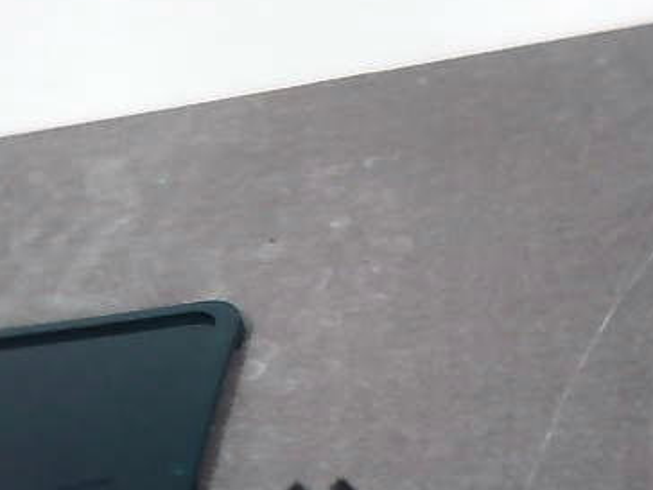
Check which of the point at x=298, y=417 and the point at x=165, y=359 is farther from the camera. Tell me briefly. The point at x=165, y=359 is the farther one.
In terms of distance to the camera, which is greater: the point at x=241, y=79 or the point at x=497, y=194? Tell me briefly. The farther one is the point at x=241, y=79.
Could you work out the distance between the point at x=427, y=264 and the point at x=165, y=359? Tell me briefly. 5.5 inches or so.
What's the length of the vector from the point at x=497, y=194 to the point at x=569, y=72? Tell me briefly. About 7.7 inches.
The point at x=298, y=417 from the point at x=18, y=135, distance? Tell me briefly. roughly 21.0 inches
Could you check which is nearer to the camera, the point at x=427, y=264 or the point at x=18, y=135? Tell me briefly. The point at x=427, y=264 is closer.
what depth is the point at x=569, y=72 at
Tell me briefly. The camera is 24.0 inches from the point at x=569, y=72.
